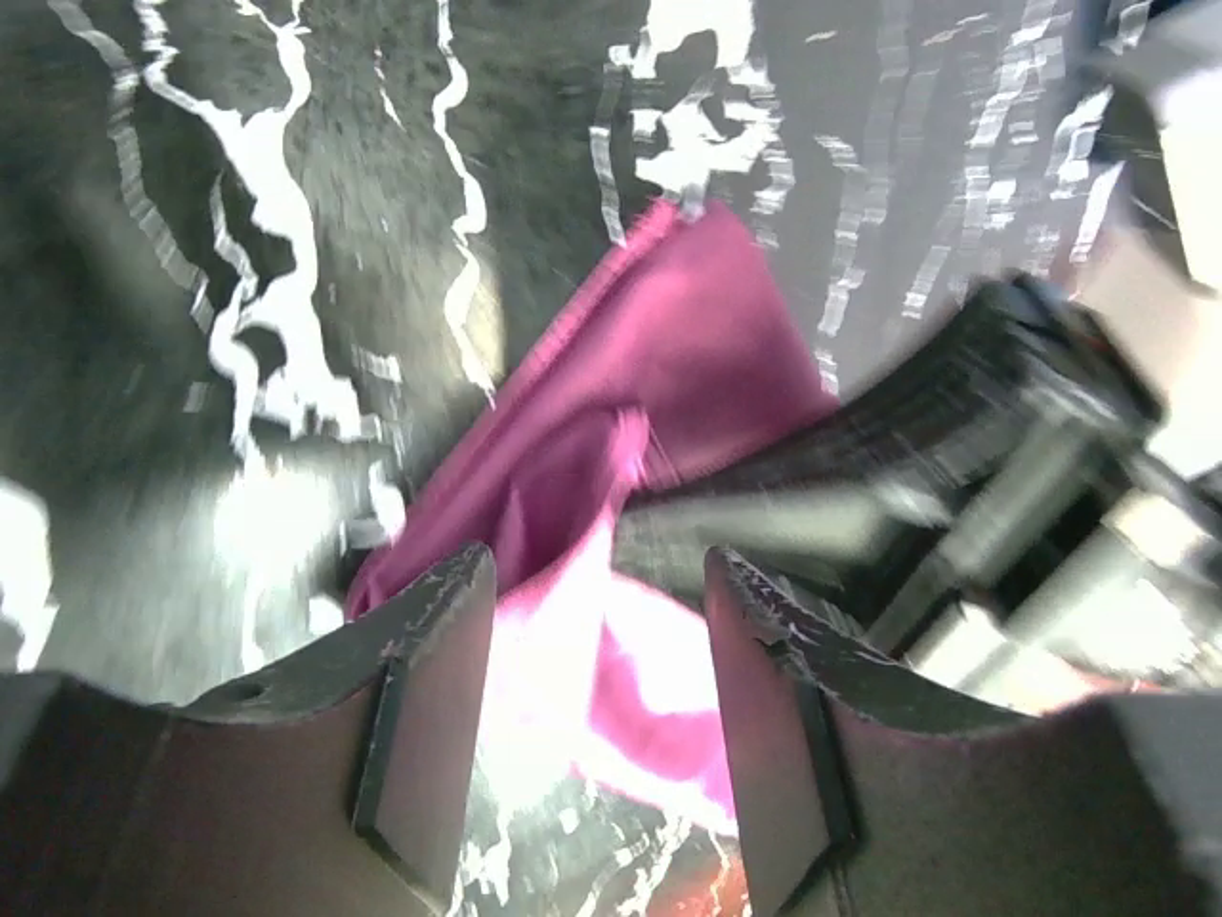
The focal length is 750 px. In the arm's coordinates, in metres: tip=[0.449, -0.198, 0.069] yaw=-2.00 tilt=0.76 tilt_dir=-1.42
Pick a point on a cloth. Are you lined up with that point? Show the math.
Cloth: at (673, 367)
Spot straight below the gripper: (484, 471)
Error right in the picture ≈ 0.052 m
Error up in the picture ≈ 0.018 m
Picture right, in the arm's axes = (cos(yaw), sin(yaw)) = (cos(-2.00), sin(-2.00)) = (-0.416, -0.909)
Picture up, in the arm's axes = (-sin(yaw), cos(yaw)) = (0.909, -0.416)
Move = error right * picture right + error up * picture up = 0.052 * (-0.416, -0.909) + 0.018 * (0.909, -0.416) = (-0.005, -0.055) m
New position = tip + move = (0.449, -0.198) + (-0.005, -0.055) = (0.444, -0.253) m
Distance to move = sqrt((-0.005)^2 + (-0.055)^2) = 0.055 m
Lined up (within 0.02 m)? 0.055 >= 0.02, so no
